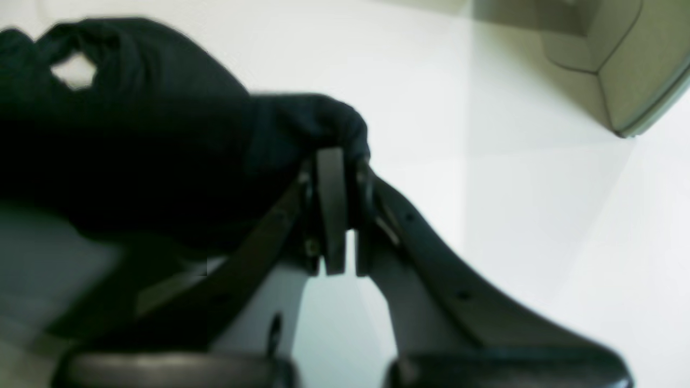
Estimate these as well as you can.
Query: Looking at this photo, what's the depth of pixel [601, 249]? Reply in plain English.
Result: Around 9.9 inches.
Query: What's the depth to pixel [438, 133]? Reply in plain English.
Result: Depth: 12.0 inches.
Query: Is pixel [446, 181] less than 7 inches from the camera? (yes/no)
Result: No
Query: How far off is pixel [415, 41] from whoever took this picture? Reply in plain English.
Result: It's roughly 15.3 inches from the lens.
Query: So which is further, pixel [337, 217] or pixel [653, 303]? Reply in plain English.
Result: Looks like pixel [653, 303].
